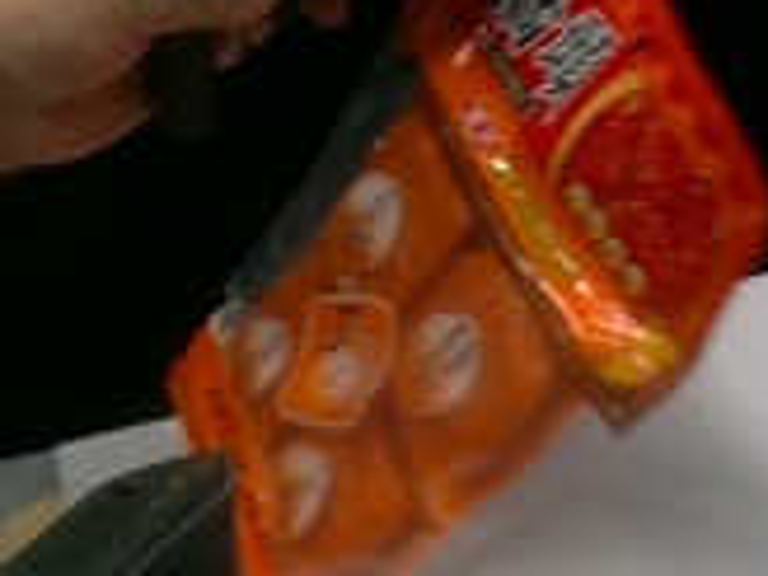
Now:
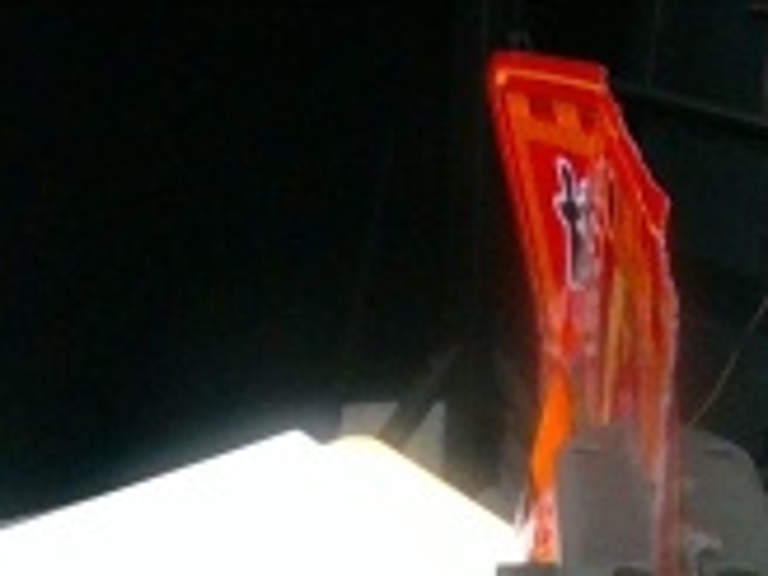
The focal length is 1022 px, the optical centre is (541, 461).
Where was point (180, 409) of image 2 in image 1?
hidden
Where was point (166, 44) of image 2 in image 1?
out of view
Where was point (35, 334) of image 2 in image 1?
hidden
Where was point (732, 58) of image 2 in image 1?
out of view
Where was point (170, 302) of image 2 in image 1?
hidden
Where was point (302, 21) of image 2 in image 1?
out of view
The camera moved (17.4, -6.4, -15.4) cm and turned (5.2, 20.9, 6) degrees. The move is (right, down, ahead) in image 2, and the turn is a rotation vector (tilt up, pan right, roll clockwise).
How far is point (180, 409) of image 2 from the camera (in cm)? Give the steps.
In image 1: hidden, so can't triangulate
Depth ~ 153.6 cm
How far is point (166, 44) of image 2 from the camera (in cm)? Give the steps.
In image 1: out of view, so can't triangulate
Depth ~ 128.2 cm
